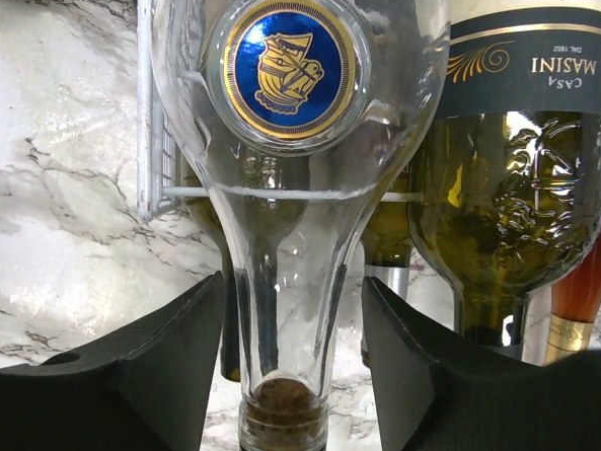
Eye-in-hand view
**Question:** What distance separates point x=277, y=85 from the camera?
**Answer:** 0.088 metres

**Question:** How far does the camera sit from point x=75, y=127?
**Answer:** 0.251 metres

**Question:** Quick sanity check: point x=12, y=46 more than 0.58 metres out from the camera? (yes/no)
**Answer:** No

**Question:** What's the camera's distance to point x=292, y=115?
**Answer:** 0.090 metres

